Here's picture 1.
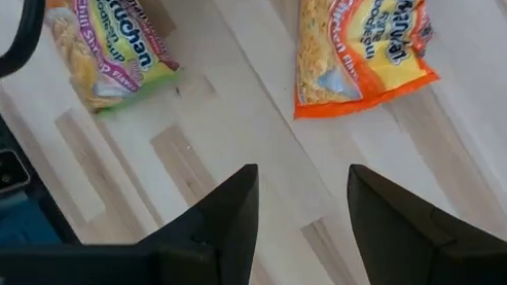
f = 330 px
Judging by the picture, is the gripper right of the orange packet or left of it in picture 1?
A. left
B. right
A
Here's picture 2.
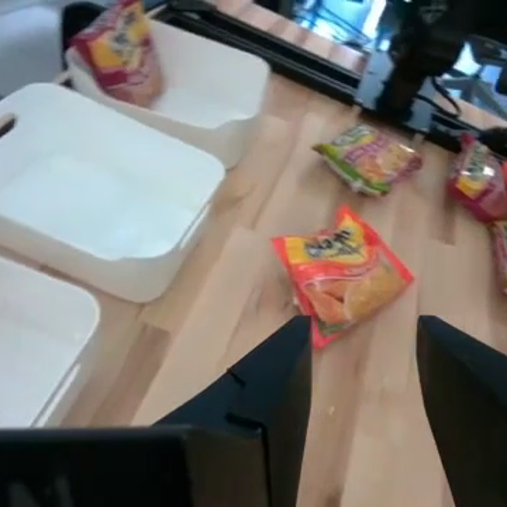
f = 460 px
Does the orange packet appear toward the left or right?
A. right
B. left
A
